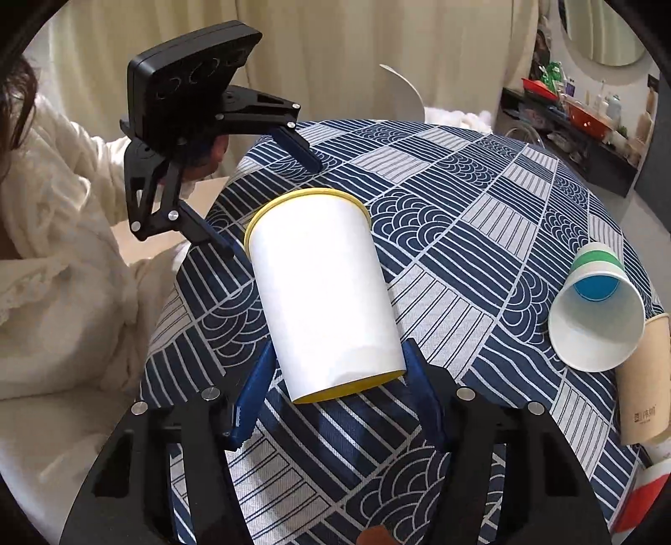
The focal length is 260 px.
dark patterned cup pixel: can't see any dark patterned cup
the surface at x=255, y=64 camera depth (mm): 785
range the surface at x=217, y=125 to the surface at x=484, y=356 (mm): 257
